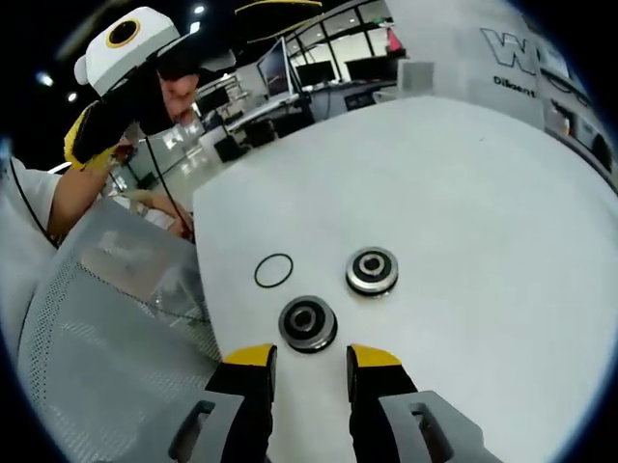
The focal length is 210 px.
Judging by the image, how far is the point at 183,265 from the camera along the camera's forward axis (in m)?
0.27

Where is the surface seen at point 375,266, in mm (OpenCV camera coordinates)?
(49, 16, 152)

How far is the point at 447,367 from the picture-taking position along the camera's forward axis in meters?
0.10

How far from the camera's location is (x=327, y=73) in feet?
6.71

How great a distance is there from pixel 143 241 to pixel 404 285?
1.083 feet

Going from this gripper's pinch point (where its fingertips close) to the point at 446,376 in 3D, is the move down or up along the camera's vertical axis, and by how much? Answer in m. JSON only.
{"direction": "down", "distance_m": 0.027}

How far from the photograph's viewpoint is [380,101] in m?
1.36

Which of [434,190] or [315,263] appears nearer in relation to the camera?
[315,263]

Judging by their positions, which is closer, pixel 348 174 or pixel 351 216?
pixel 351 216

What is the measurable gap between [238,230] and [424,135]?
415mm

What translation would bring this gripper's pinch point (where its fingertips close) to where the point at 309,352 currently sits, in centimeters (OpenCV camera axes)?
(-0.6, 1.7, 1.1)

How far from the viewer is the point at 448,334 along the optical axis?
0.11 metres

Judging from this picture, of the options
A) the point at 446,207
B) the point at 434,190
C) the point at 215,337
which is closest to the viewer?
the point at 215,337

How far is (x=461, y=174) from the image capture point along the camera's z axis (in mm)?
228

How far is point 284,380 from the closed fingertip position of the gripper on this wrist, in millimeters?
46

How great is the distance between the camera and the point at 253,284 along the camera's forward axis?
203 millimetres

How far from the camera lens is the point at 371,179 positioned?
27.0 cm

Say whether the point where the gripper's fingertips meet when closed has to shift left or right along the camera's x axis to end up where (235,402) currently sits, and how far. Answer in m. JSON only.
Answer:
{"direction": "left", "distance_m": 0.030}

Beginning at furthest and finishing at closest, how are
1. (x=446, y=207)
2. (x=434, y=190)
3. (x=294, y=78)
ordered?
(x=294, y=78) → (x=434, y=190) → (x=446, y=207)

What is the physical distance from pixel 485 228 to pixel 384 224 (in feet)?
0.39

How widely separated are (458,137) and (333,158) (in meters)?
0.29

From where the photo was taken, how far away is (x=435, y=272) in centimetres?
15.1

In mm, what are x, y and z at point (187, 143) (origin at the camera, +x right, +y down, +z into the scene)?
(-3164, -2649, 4030)

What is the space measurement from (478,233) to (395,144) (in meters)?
0.26

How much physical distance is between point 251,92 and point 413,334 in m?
5.43

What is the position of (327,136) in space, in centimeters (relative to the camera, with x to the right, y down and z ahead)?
(4.1, -27.7, 45.8)

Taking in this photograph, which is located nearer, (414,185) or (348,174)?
(414,185)
